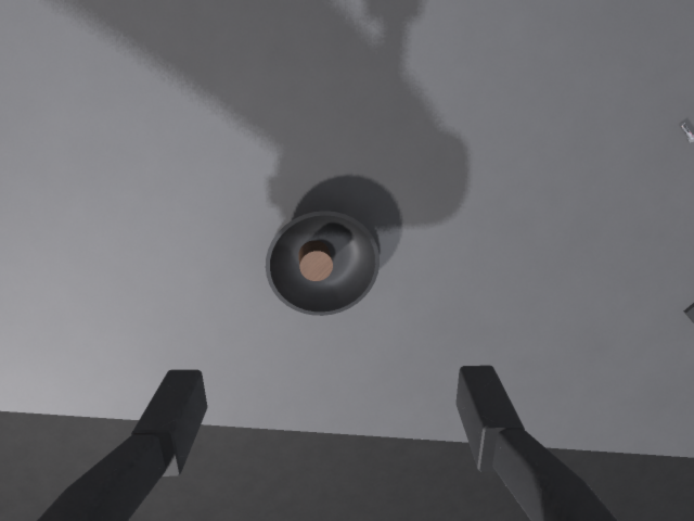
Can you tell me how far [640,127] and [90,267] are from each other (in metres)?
0.40

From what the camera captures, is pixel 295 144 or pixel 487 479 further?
pixel 487 479

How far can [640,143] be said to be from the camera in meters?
0.33

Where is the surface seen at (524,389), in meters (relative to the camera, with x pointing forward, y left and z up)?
(0.413, -0.164, -0.119)

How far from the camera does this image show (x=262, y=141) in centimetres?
29.1

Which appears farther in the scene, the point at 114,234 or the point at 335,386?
the point at 335,386

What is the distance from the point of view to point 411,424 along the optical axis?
0.41 m

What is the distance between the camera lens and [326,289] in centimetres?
33.5

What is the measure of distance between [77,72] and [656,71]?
1.231 feet

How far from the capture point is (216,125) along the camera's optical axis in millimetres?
283

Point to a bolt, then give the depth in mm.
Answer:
[688, 132], 328 mm

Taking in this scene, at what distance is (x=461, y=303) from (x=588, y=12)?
218 millimetres

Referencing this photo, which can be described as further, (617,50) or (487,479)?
(487,479)

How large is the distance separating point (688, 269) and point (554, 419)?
0.18 meters

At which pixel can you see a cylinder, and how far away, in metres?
[315,261], 0.304 metres

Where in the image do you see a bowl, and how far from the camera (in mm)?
[345, 254], 328 mm

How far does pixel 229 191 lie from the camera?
30.1 centimetres

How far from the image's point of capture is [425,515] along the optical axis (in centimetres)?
174.4

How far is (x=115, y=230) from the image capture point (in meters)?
0.30

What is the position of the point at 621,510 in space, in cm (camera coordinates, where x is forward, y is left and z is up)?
(191.8, -117.8, -107.1)
